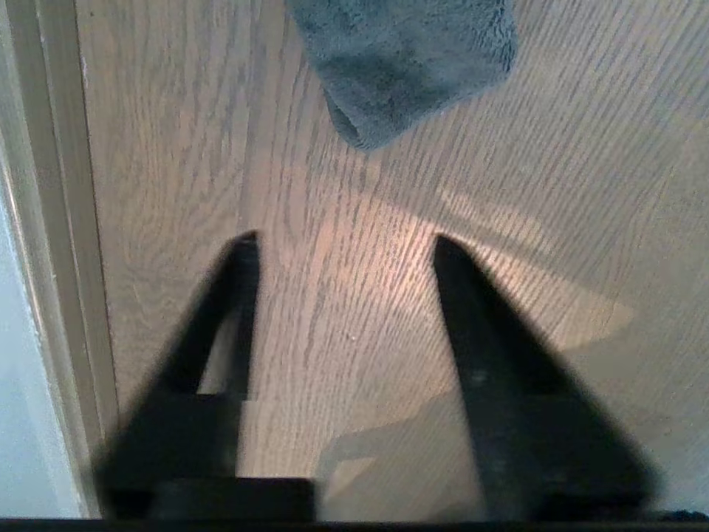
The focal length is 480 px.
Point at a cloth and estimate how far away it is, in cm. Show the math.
Location: (402, 67)
Endpoints: (317, 75), (508, 75)
Size in the image = 508 - 317 = 191 px
Physical size: about 10.8 cm
Depth = focal length * physical size / size in the image = 480 * 10.8 / 191 = 27.1 cm
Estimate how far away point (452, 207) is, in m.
0.335
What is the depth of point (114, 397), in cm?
56.6
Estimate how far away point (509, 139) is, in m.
0.298
